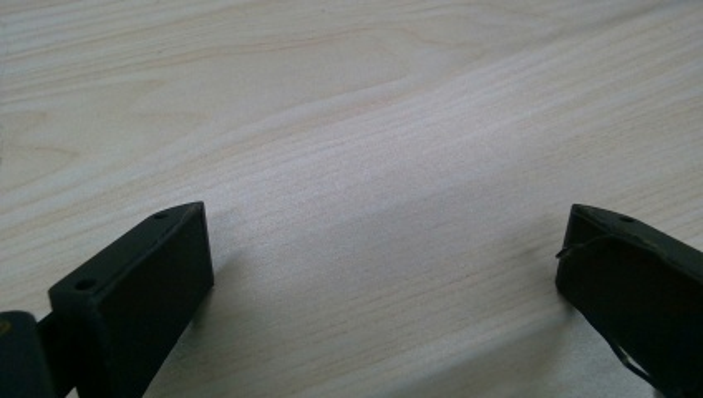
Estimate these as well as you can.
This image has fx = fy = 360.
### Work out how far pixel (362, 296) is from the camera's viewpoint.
10.1 centimetres

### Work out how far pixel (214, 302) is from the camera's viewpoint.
10.0 centimetres

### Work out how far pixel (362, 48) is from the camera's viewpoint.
13.9 centimetres

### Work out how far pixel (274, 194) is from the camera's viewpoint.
11.3 centimetres

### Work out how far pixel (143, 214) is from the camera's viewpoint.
11.1 centimetres

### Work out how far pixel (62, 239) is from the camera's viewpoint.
10.7 centimetres

